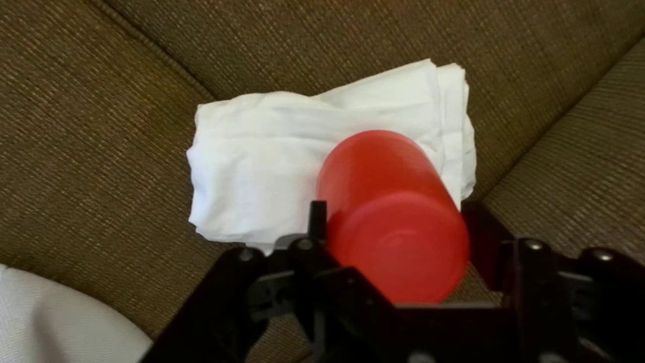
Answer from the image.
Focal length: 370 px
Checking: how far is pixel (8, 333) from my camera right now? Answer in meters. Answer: 0.234 m
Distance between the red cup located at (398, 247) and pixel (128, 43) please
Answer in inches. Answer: 9.0 in
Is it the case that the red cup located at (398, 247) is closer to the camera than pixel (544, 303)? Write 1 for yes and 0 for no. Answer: 0
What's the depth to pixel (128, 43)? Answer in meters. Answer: 0.252 m
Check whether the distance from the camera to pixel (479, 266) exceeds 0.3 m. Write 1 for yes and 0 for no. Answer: 0
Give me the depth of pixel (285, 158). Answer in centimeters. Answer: 23.6 cm
